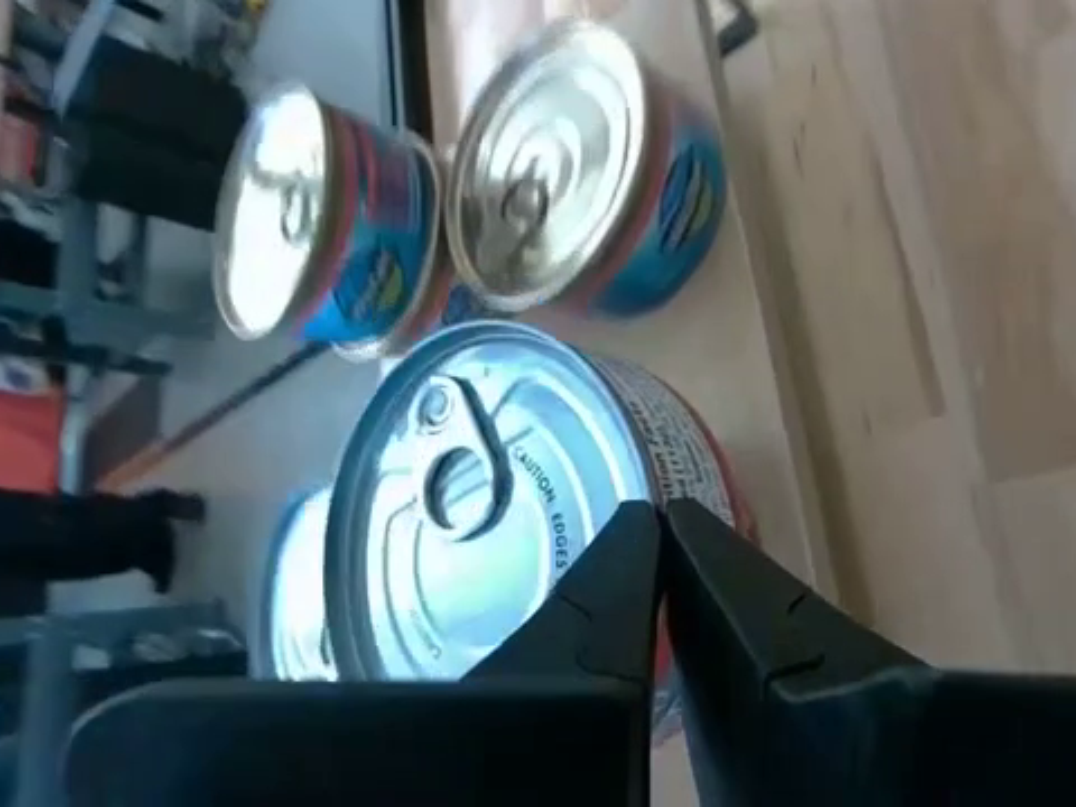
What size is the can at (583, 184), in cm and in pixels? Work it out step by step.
Actual span ≈ 8.1 cm
Edges: (482, 295), (672, 87)
Apparent span = √((672 − 482)² + (295 − 87)²) = 282 px
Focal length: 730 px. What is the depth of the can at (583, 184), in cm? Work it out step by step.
Depth = focal length × actual span / apparent span = 730 × 8.1 / 282 = 21.0 cm
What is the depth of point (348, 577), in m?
0.15
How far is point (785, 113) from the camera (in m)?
0.26
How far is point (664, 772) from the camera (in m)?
0.21
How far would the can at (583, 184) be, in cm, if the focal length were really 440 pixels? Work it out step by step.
Depth = focal length × actual span / apparent span = 440 × 8.1 / 282 = 12.6 cm
